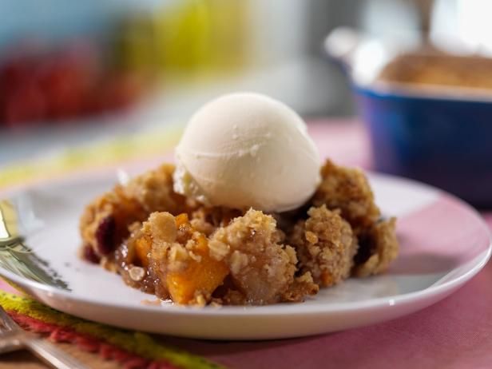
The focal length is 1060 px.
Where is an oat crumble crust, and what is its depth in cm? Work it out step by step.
Location: (238, 242)
Endpoints: (82, 240), (396, 242)
Span in the image = sqrt((396 - 82)**2 + (242 - 240)**2) = 314 px
Real span ~ 11.9 cm
Depth = focal length * real span / span in the image = 1060 * 11.9 / 314 = 40.2 cm
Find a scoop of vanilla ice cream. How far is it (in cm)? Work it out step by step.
Location: (247, 155)
Endpoints: (177, 147), (319, 163)
Span in the image = sqrt((319 - 177)**2 + (163 - 147)**2) = 143 px
Real span ~ 5.7 cm
Depth = focal length * real span / span in the image = 1060 * 5.7 / 143 = 42.3 cm
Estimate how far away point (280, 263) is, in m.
0.38
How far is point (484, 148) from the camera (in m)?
0.53
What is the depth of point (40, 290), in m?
0.35
